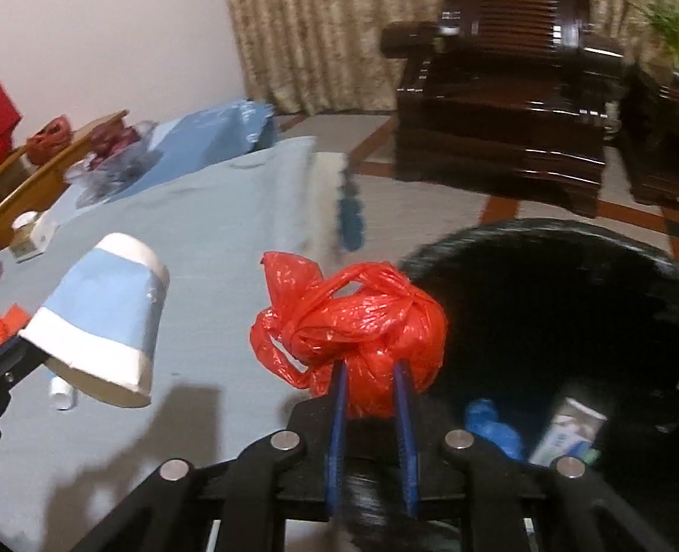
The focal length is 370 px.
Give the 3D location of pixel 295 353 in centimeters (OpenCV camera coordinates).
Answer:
(-1.6, 2.8, 13.3)

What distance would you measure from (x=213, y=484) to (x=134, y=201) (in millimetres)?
648

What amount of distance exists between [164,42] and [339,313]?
2.464m

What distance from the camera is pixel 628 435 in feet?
0.858

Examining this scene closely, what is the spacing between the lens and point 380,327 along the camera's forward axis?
12.0cm

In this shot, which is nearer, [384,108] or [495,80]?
[495,80]

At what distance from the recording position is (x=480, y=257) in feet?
1.022

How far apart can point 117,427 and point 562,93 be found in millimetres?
1576

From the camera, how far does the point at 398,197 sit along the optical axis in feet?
4.457

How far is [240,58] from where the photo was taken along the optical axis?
2.326 meters

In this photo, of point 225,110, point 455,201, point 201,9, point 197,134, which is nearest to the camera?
point 197,134

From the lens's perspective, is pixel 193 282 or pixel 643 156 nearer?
pixel 193 282

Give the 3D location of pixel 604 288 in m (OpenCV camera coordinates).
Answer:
(0.254, 0.012, 0.285)

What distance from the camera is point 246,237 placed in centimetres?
42.8

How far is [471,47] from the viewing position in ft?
4.504

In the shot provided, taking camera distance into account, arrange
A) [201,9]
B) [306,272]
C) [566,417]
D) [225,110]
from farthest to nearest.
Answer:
[201,9] → [225,110] → [566,417] → [306,272]

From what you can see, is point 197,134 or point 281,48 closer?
point 197,134

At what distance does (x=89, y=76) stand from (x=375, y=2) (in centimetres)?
167.0

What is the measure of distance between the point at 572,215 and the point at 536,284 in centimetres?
101.8

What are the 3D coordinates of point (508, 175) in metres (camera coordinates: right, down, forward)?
(0.630, -0.380, 1.234)

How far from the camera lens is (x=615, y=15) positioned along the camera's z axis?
0.990 meters

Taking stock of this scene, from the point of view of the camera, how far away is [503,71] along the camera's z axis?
1.367 meters

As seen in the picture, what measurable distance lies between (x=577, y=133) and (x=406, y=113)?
0.618 metres
